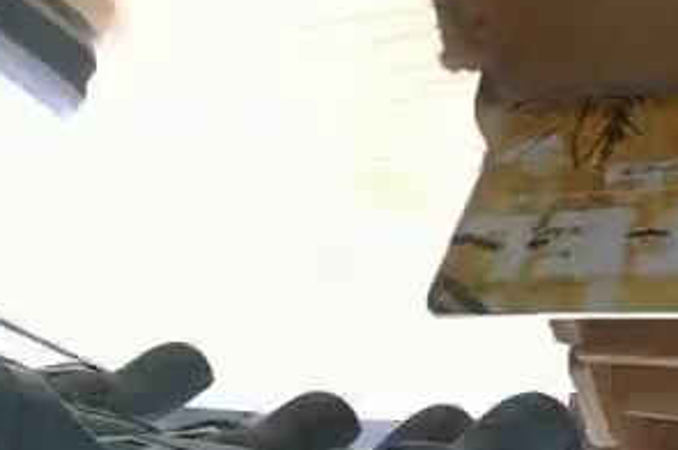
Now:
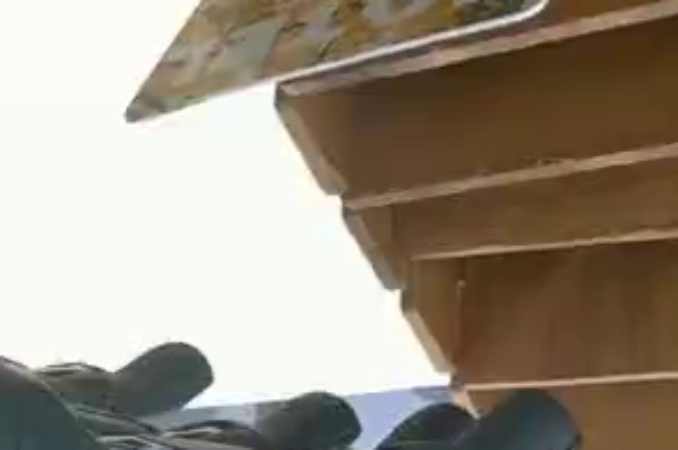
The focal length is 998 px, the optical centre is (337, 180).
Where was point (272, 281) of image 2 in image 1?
[363, 311]
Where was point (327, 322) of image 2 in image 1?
[409, 355]
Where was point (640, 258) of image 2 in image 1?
out of view
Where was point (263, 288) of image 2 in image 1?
[352, 316]
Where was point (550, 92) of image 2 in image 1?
out of view
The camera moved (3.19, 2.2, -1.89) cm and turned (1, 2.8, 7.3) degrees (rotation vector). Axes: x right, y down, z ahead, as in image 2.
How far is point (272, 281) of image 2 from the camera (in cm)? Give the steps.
In image 1: (363, 311)
Lens distortion: small
With the camera's turn undone = (363, 311) rotated by (-1, -2.8, -7.3) degrees = (332, 327)
Parallax in x = 332 - 272 = 60 px
Pixels from centre = 332 - 337 = -5 px
Depth = (focal length × move right - pixels from centre × move ahead) / parallax = (998 × 3.19 - (-5) × (-1.89)) / 60 = (3183.62 - 9.45) / 60 = 3174.17 / 60 = 52.9 cm
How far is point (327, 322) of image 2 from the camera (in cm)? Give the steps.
In image 1: (409, 355)
Lens distortion: small
With the camera's turn undone = (409, 355) rotated by (-1, -2.8, -7.3) degrees = (383, 365)
Parallax in x = 383 - 327 = 56 px
Pixels from centre = 383 - 337 = 46 px
Depth = (focal length × move right - pixels from centre × move ahead) / parallax = (998 × 3.19 - 46 × (-1.89)) / 56 = (3183.62 - (-86.94)) / 56 = 3270.56 / 56 = 58.4 cm
